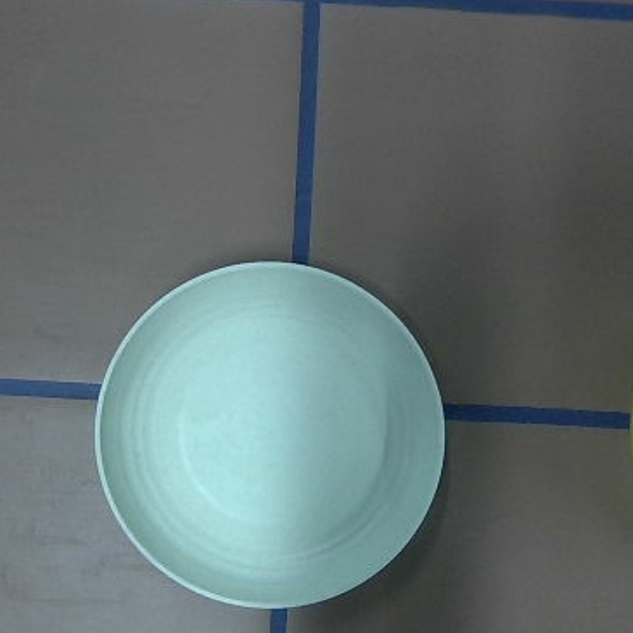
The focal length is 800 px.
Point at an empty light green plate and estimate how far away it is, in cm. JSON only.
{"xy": [270, 429], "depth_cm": 47.9}
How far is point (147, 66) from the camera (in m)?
0.470
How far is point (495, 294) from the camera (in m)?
0.478
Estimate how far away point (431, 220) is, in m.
0.475
